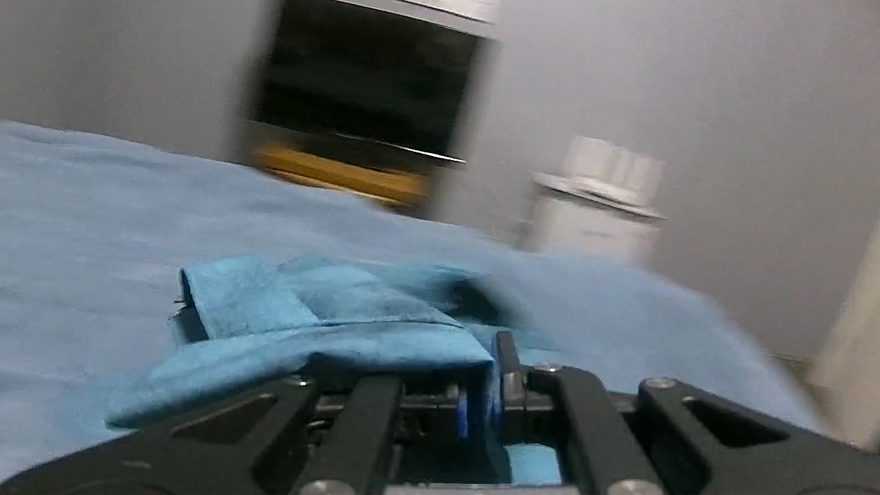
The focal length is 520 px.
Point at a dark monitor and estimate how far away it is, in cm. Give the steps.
Position in the image: (355, 71)
Opposite edges: (356, 137), (383, 11)
Size in pixels = √((383 − 356)² + (137 − 11)²) = 129 px
Physical size ≈ 43.5 cm
Depth = focal length × physical size / size in pixels = 520 × 43.5 / 129 = 175.3 cm
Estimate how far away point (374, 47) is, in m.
1.65
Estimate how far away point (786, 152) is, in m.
1.85
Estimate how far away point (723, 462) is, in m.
0.06
